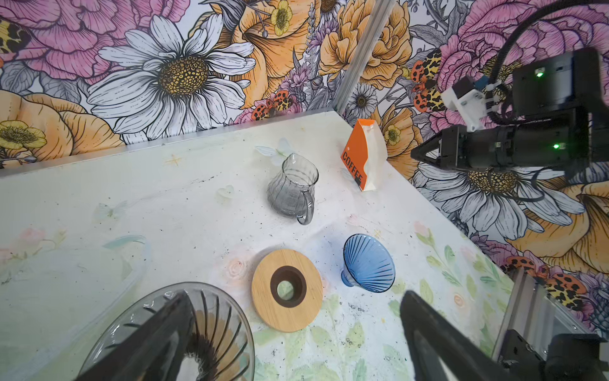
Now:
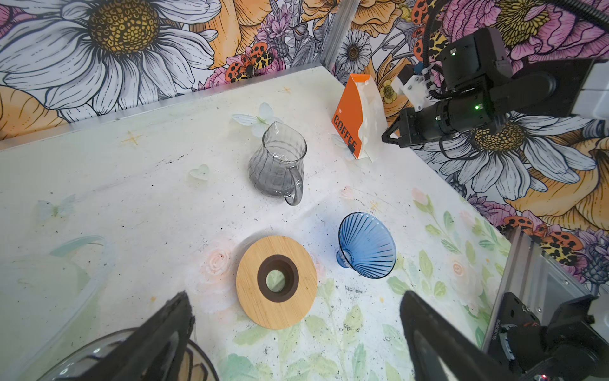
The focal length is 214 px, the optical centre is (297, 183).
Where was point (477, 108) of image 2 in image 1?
moved
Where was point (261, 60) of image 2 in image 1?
[282, 104]
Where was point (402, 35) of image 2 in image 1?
[404, 90]
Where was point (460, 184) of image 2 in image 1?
[462, 222]
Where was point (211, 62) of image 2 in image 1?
[242, 103]
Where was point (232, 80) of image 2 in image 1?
[257, 118]
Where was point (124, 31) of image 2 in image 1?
[182, 79]
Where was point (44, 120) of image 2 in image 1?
[109, 141]
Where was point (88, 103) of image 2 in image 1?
[144, 130]
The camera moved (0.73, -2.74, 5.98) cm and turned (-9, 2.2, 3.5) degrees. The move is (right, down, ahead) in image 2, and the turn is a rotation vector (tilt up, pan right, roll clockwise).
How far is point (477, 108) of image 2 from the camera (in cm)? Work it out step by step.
In image 1: it moved, so can't triangulate
Depth by eye ≈ 31.9 cm
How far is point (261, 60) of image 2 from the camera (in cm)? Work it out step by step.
In image 1: (282, 104)
Lens distortion: small, but non-square pixels can throw off triangulation
Depth by eye ≈ 58.8 cm
